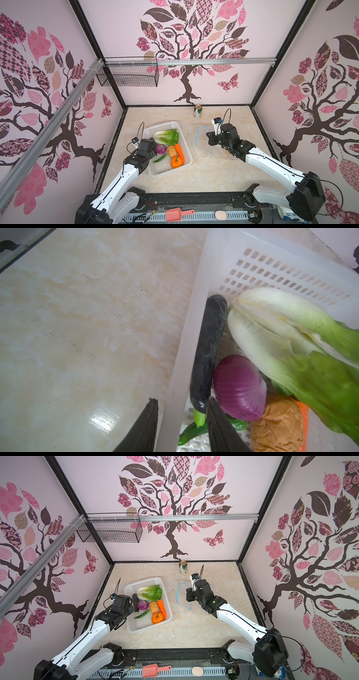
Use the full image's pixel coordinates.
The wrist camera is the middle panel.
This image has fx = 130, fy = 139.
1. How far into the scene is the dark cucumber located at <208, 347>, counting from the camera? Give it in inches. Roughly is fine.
Close to 6 inches.
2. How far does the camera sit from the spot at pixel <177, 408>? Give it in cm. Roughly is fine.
Maybe 9 centimeters.
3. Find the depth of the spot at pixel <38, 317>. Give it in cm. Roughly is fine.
Maybe 16 centimeters.
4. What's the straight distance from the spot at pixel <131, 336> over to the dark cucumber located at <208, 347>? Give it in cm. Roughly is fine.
11 centimeters or so.
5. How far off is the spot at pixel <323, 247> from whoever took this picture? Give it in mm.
About 337 millimeters.
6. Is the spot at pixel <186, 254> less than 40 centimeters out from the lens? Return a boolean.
true
